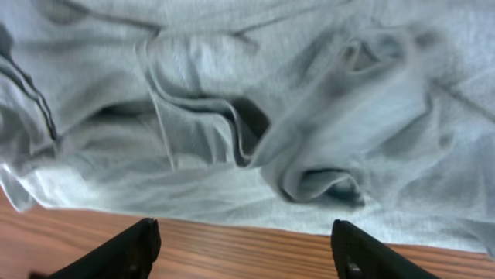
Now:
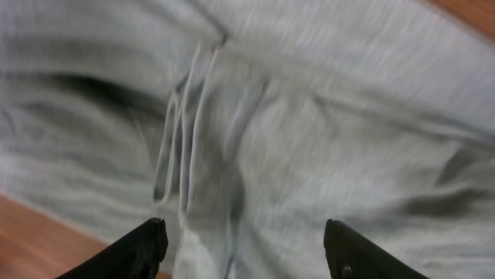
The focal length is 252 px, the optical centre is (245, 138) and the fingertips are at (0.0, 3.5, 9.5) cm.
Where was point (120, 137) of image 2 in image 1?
[139, 137]
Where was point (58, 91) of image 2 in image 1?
[95, 127]
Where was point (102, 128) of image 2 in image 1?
[128, 137]
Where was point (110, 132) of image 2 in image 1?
[132, 137]
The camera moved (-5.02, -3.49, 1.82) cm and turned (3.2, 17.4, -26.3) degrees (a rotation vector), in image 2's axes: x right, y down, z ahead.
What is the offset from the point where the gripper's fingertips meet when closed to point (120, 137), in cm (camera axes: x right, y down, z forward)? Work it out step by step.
Same point in image 1: (139, 137)
Lens distortion: small
Corrected for the turn = (139, 137) rotated by (-3.2, -17.4, 26.3) degrees = (47, 76)
Shift in x = 47 - 120 = -73 px
Pixels from centre = 47 - 245 = -198 px
Depth = (focal length * move right - pixels from centre * move ahead) / shift = (252 * (-5.02) - (-198) * 1.82) / (-73) = (-1265.04 - (-360.36)) / (-73) = -904.68 / (-73) = 12.4 cm
Right of the camera = (x - centre x) * depth / focal length = (120 - 245) * 12.4 / 252 = -6.2 cm
Down from the camera = (y - centre y) * depth / focal length = (137 - 138) * 12.4 / 252 = 0.0 cm
From the fingertips = (right, down, depth) - fingertips = (-6.2, 0.0, 12.4) - (0.0, 3.5, 9.5) = (-6.2, -3.5, 2.9) cm
Between the fingers? no
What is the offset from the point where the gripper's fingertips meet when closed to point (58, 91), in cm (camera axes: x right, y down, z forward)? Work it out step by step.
Same point in image 1: (95, 127)
Lens distortion: small
Corrected for the turn = (95, 127) rotated by (-3.2, -17.4, 26.3) degrees = (-5, 37)
Shift in x = -5 - 58 = -63 px
Pixels from centre = -5 - 245 = -250 px
Depth = (focal length * move right - pixels from centre * move ahead) / shift = (252 * (-5.02) - (-250) * 1.82) / (-63) = (-1265.04 - (-455)) / (-63) = -810.04 / (-63) = 12.9 cm
Right of the camera = (x - centre x) * depth / focal length = (58 - 245) * 12.9 / 252 = -9.6 cm
Down from the camera = (y - centre y) * depth / focal length = (91 - 138) * 12.9 / 252 = -2.4 cm
From the fingertips = (right, down, depth) - fingertips = (-9.6, -2.4, 12.9) - (0.0, 3.5, 9.5) = (-9.6, -5.9, 3.4) cm
Between the fingers? no
